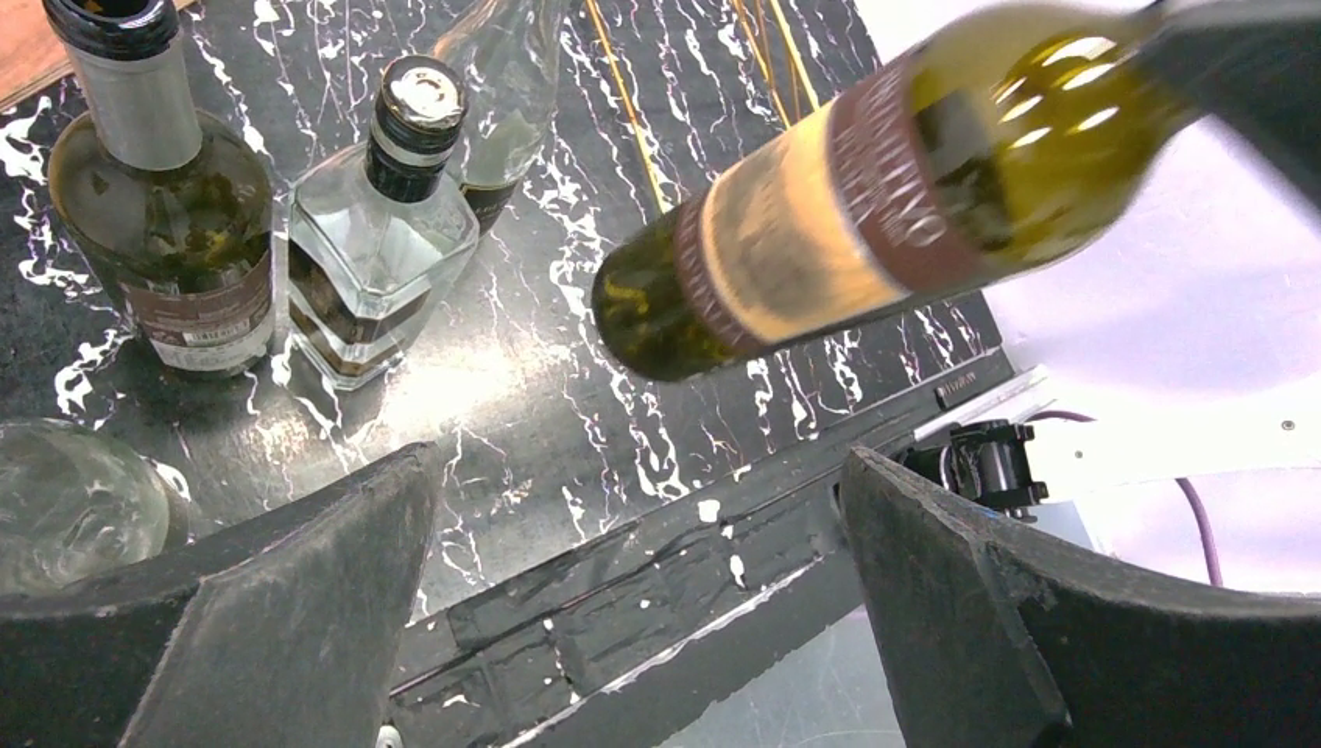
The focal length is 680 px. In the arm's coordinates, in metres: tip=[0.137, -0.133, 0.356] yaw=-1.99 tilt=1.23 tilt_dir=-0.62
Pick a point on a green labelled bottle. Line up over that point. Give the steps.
Green labelled bottle: at (158, 204)
Where the gripper would land: (391, 544)
Error right in the picture ≈ -0.124 m
Error up in the picture ≈ 0.106 m
Picture right, in the arm's axes = (cos(yaw), sin(yaw)) = (cos(-1.99), sin(-1.99)) = (-0.407, -0.913)
Picture up, in the arm's axes = (-sin(yaw), cos(yaw)) = (0.913, -0.407)
Move = error right × picture right + error up × picture up = -0.124 × (-0.407, -0.913) + 0.106 × (0.913, -0.407) = (0.147, 0.070) m
Target = tip + move = (0.137, -0.133) + (0.147, 0.070) = (0.284, -0.063) m
Distance to move = √(0.147² + 0.070²) = 0.163 m
Lined up to begin with (within 0.02 m)? 0.163 ≥ 0.02, so no
